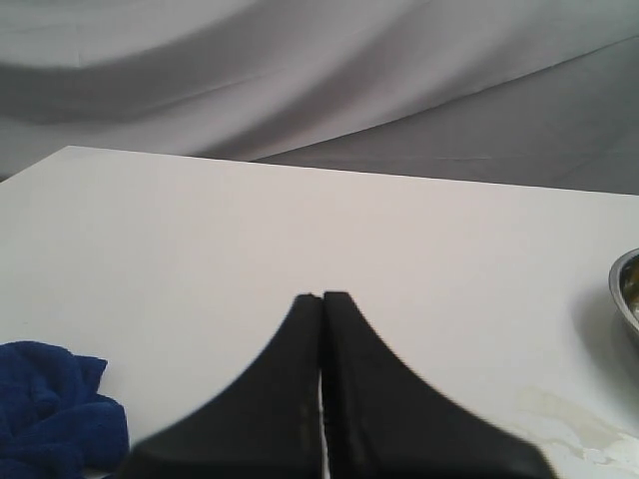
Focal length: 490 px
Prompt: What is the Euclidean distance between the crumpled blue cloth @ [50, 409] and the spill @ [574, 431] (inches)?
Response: Close to 13.0 inches.

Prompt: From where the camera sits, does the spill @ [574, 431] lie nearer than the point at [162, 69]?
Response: Yes.

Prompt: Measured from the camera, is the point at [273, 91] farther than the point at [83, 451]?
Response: Yes.

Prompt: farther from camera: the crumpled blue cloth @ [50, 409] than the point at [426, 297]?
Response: No.

